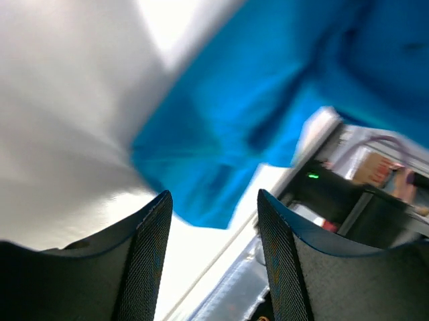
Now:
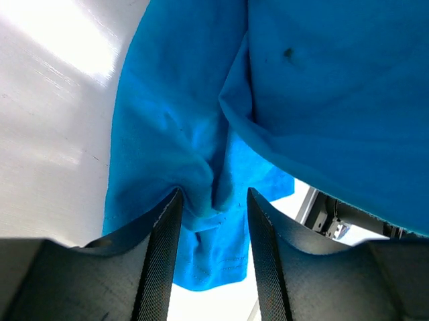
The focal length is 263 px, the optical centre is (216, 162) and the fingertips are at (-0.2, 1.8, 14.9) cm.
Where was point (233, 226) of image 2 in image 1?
[239, 177]
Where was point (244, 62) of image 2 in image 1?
[344, 40]
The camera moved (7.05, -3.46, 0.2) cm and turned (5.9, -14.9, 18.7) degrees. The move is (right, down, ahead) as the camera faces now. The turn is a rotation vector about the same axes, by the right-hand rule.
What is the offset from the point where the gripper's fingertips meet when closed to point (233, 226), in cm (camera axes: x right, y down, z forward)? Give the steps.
In image 1: (239, 177)
Lens distortion: small
Corrected for the turn = (239, 177) rotated by (-5.9, 14.9, -18.7) degrees = (319, 185)
Disparity in x = 319 - 233 = 86 px
Pixels from centre = 319 - 216 = 103 px
Depth = (focal length × move right - pixels from centre × move ahead) / disparity = (263 × 7.05 - 103 × 0.2) / 86 = (1854.15 - 20.6) / 86 = 1833.55 / 86 = 21.3 cm
Right of the camera = (x - centre x) × depth / focal length = (233 - 216) × 21.3 / 263 = 1.4 cm
Down from the camera = (y - centre y) × depth / focal length = (226 - 162) × 21.3 / 263 = 5.2 cm
Offset = (right, down, depth) - fingertips = (1.4, 5.2, 21.3) - (-0.2, 1.8, 14.9) = (1.6, 3.4, 6.4) cm
If I closed now, would that point be between the fingertips? no
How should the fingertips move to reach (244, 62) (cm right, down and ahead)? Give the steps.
In image 1: (344, 40)
Lens distortion: small
Corrected for the turn = (344, 40) rotated by (-5.9, 14.9, -18.7) degrees = (381, 7)
Disparity in x = 381 - 244 = 137 px
Pixels from centre = 381 - 216 = 165 px
Depth = (focal length × move right - pixels from centre × move ahead) / disparity = (263 × 7.05 - 165 × 0.2) / 137 = (1854.15 - 33) / 137 = 1821.15 / 137 = 13.3 cm
Right of the camera = (x - centre x) × depth / focal length = (244 - 216) × 13.3 / 263 = 1.4 cm
Down from the camera = (y - centre y) × depth / focal length = (62 - 162) × 13.3 / 263 = -5.1 cm
Offset = (right, down, depth) - fingertips = (1.4, -5.1, 13.3) - (-0.2, 1.8, 14.9) = (1.6, -6.9, -1.6) cm
If I closed now, would that point be between the fingertips? no
